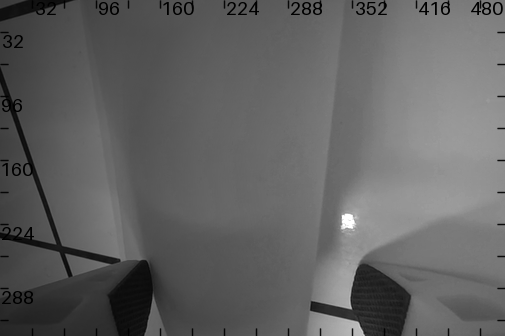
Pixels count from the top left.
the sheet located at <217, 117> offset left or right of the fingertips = 1.0 centimeters to the left
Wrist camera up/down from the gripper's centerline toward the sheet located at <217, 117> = up
